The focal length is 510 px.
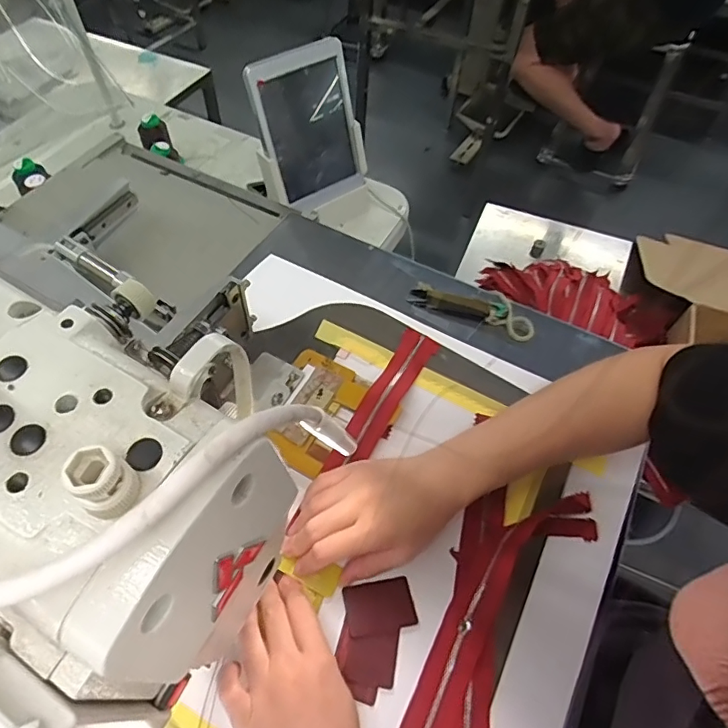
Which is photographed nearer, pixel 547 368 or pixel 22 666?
pixel 22 666

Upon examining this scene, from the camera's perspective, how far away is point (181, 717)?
35.3cm

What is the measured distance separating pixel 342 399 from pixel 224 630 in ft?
0.720

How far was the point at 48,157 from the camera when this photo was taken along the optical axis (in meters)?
0.909

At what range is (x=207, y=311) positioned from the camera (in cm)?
42.5

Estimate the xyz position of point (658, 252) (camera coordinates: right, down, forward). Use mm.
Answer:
(578, -221, 1041)

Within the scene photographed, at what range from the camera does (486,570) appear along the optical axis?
0.417m

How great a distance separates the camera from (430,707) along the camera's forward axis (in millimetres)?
371

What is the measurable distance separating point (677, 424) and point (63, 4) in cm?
104.6

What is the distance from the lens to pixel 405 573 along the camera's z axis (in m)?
0.417

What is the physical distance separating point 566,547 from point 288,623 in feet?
0.770

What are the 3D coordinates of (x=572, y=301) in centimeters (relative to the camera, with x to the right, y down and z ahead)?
(31.5, -9.6, 79.6)

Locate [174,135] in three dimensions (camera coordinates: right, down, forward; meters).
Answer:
(-0.356, -0.428, 0.919)

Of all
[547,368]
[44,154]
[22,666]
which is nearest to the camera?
[22,666]

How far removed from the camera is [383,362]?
1.714ft

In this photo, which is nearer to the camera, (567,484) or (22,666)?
(22,666)

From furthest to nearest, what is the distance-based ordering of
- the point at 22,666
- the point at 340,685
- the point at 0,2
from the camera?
the point at 0,2 > the point at 340,685 > the point at 22,666

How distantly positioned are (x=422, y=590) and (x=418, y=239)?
164.1 cm

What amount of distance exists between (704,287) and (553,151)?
1.296m

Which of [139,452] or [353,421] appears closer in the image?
[139,452]

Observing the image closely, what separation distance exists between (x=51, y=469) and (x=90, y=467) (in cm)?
2.9

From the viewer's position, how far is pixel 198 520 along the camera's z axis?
0.181 meters

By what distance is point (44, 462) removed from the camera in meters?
0.180
